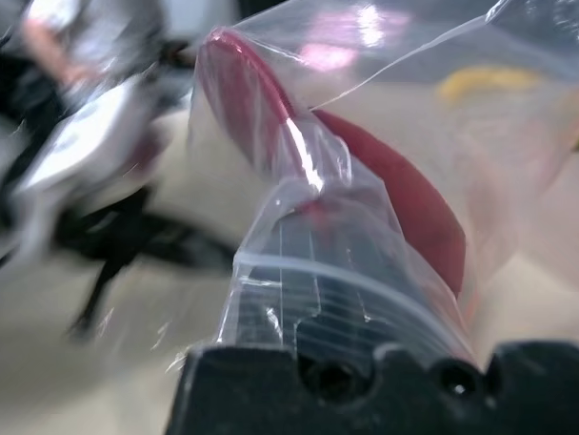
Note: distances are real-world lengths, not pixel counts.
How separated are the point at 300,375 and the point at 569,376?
39 mm

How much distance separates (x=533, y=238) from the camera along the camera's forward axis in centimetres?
29.8

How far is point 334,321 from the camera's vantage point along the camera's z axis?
0.237 ft

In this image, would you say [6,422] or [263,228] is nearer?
[263,228]

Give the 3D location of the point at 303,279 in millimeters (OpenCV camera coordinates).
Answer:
(3, 14, 82)

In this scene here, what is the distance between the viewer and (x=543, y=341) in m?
0.06

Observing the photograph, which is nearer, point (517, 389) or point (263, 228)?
point (517, 389)

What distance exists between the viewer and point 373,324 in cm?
7.2

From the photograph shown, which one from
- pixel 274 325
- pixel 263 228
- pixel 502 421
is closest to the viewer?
pixel 502 421

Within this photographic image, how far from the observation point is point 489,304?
254 millimetres

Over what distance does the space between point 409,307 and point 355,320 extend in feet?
0.04

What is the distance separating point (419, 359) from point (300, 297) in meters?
0.03

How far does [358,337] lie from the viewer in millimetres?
69

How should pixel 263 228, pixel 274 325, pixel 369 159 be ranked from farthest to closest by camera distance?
pixel 369 159 → pixel 263 228 → pixel 274 325

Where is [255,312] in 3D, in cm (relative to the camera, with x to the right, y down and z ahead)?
(-0.7, 1.9, 7.6)

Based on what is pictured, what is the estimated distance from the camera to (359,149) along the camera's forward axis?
16.3 cm

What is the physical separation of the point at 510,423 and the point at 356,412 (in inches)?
0.79

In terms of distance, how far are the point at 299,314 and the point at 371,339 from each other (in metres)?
0.01

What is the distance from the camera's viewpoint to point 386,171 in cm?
16.4

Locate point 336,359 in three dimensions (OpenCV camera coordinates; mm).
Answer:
(8, 24, 65)

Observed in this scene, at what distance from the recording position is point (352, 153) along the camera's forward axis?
0.16 meters

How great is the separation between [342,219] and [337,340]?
0.04 meters

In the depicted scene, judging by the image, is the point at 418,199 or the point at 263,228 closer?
the point at 263,228
